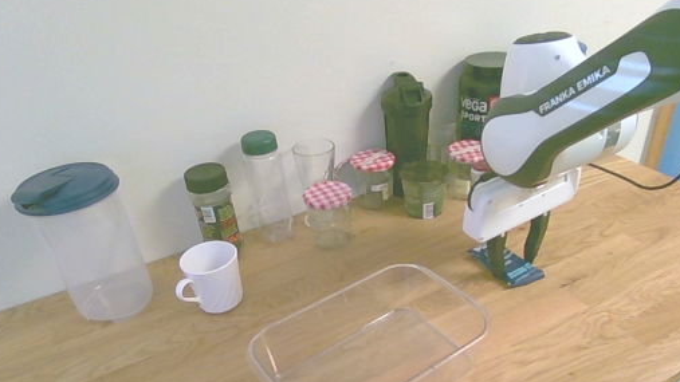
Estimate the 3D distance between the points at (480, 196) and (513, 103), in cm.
17.0
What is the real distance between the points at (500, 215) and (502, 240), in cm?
5.4
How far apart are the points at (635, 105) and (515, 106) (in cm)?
12.6
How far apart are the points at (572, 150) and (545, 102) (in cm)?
7.4
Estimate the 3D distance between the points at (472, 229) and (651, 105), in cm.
30.6
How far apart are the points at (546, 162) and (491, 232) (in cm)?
20.3
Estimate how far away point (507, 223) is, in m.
0.732
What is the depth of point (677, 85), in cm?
40.4
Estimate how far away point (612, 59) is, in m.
0.431
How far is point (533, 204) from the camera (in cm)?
74.3
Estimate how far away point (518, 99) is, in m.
0.533
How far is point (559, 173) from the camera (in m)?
0.568
